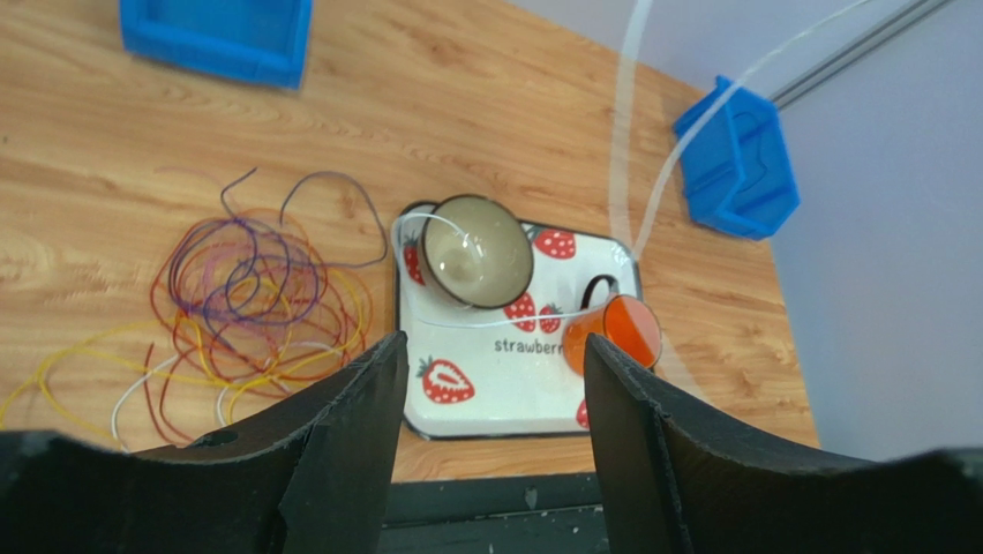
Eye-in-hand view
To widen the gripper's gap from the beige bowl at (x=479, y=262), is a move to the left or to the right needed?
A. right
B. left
A
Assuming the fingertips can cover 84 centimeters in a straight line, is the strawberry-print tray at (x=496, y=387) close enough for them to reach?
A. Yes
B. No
A
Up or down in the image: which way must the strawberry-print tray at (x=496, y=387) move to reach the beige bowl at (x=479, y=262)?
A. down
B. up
B
